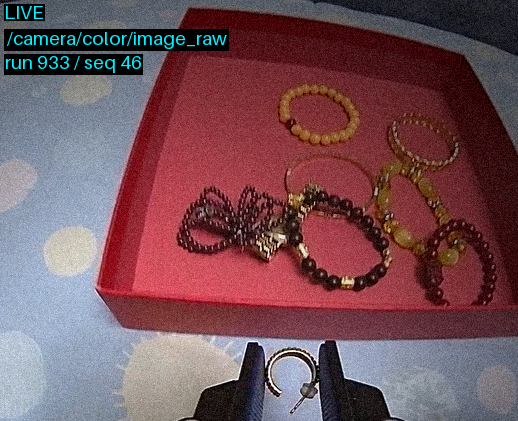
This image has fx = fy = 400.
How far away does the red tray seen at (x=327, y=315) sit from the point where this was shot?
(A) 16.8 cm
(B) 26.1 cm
A

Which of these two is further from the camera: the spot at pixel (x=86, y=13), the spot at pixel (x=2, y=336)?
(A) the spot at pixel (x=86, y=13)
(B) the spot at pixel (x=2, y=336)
A

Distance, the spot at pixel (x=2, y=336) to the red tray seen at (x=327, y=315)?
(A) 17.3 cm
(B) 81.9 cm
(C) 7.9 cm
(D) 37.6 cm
A

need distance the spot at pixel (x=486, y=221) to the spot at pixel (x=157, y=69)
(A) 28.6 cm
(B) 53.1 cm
A

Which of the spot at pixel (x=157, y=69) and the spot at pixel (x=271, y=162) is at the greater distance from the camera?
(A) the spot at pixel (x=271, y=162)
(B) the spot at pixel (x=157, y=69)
B

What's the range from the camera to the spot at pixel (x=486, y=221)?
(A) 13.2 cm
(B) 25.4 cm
B

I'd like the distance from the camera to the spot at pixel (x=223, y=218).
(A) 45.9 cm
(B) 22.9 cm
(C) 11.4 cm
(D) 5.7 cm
B

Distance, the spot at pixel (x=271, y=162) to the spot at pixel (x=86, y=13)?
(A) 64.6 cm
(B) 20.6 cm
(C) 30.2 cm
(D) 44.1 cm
C

